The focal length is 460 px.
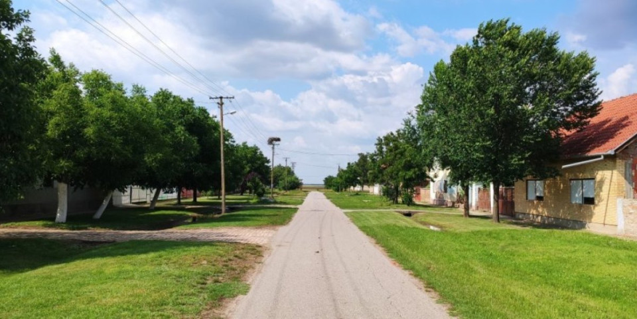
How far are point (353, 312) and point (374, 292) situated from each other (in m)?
1.43

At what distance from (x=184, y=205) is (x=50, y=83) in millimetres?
26009

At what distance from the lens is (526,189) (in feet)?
90.4

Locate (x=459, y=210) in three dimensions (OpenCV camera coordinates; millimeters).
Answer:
(12216, 4398, 39969)

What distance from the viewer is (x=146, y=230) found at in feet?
76.9

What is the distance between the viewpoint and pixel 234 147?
53.4 meters

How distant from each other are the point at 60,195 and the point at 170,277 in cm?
1679

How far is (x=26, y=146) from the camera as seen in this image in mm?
15000

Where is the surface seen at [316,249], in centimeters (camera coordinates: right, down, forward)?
(-7, 278, 1425)

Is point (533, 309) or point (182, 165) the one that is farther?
point (182, 165)

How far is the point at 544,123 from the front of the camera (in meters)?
21.0

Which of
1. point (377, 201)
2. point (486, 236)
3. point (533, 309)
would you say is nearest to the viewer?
point (533, 309)

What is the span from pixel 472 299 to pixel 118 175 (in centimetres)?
2093

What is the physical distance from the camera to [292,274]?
9.97m

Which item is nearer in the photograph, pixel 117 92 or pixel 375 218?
pixel 117 92

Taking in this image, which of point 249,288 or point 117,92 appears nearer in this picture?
point 249,288

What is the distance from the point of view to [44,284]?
26.9ft

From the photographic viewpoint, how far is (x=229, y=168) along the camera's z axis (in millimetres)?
48844

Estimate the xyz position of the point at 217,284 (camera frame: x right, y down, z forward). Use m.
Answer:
(-1.93, 2.39, 8.81)

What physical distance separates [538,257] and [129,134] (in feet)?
61.3

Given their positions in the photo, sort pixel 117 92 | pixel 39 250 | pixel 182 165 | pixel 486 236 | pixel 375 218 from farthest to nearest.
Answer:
pixel 182 165 → pixel 375 218 → pixel 117 92 → pixel 486 236 → pixel 39 250

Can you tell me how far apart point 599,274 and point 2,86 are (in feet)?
51.3

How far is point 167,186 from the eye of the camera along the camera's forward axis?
40.2 meters
